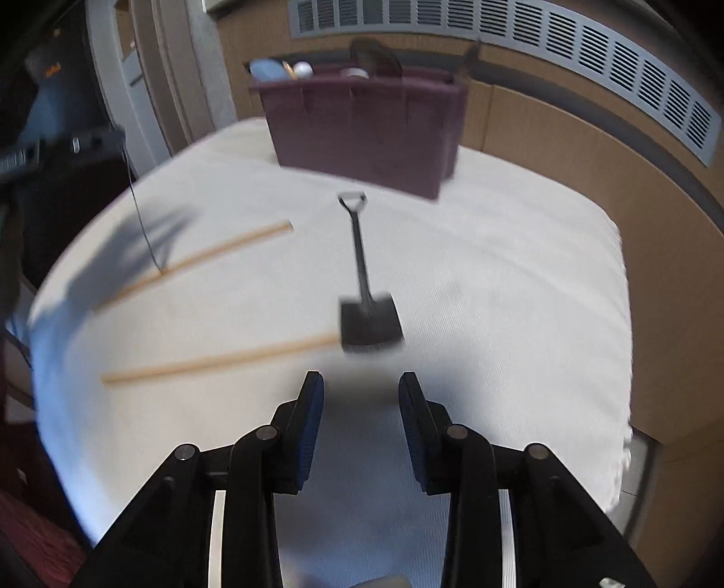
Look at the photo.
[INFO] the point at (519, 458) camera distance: 0.066 meters
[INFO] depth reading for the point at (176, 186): 0.277 meters
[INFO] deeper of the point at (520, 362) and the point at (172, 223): the point at (172, 223)
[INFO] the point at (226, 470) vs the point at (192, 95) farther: the point at (192, 95)
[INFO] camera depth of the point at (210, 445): 0.118 meters
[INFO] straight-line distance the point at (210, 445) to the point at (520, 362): 0.174 meters
